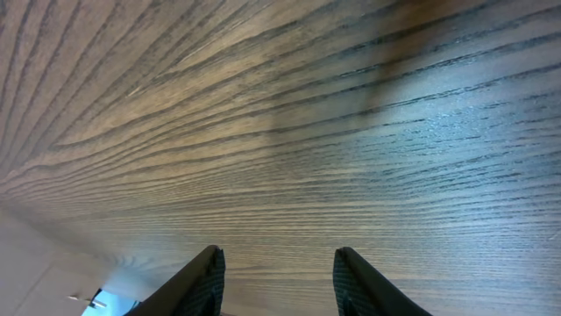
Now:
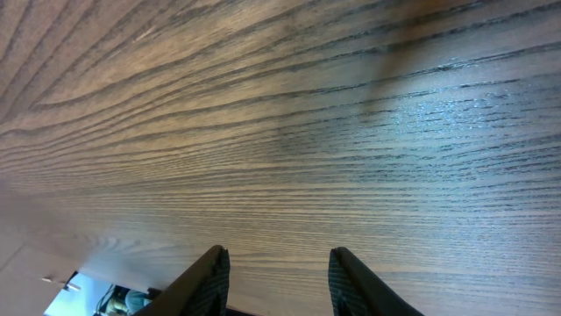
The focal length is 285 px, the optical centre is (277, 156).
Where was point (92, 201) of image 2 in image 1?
[107, 224]
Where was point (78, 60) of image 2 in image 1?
[85, 111]
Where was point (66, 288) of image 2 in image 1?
[92, 305]
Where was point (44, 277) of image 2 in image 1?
[71, 296]
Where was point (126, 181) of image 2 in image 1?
[134, 206]
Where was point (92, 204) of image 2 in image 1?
[108, 226]
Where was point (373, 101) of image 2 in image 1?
[320, 137]
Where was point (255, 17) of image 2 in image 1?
[215, 78]
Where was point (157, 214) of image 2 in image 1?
[164, 234]
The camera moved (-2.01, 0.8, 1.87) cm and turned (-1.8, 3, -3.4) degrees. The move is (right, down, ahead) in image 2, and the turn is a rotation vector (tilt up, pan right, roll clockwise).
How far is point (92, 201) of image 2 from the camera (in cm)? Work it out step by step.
Same point in image 1: (107, 224)
Lens distortion: small
Without the rotation = (107, 224) rotated by (1.8, -3, 3.4) degrees = (84, 206)
Disparity in x = 84 − 92 = -8 px, too small to triangulate
Estimated depth ≈ 27.0 cm
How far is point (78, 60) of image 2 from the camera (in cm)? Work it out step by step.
Same point in image 1: (85, 111)
Lens distortion: small
Without the rotation = (85, 111) rotated by (1.8, -3, 3.4) degrees = (65, 88)
Disparity in y = 88 − 60 = 28 px
Pixels from centre = 88 − 156 = -68 px
Depth = (focal length × move down − pixels from centre × move ahead) / disparity = (285 × 0.8 − (-68) × 1.87) / 28 = (228 − (-127.16)) / 28 = 355.16 / 28 = 12.7 cm
